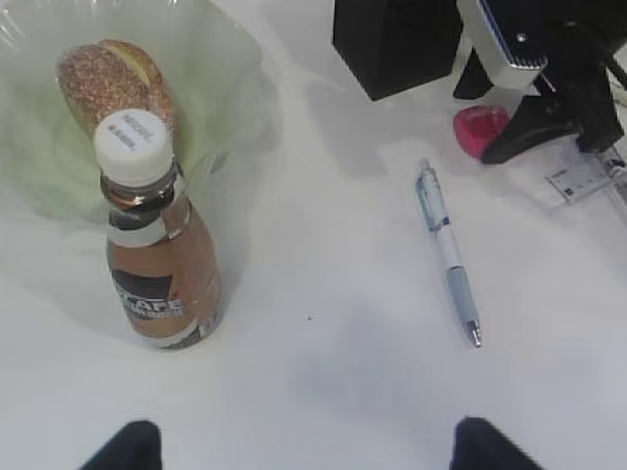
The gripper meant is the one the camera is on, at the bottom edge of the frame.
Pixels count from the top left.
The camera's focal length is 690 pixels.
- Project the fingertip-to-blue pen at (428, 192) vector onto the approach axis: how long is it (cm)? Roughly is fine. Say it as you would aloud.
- thirty-seven centimetres
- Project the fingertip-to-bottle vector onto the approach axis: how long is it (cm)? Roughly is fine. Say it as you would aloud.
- twenty-three centimetres
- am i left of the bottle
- no
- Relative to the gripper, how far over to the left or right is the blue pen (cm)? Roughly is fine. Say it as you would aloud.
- right nine centimetres
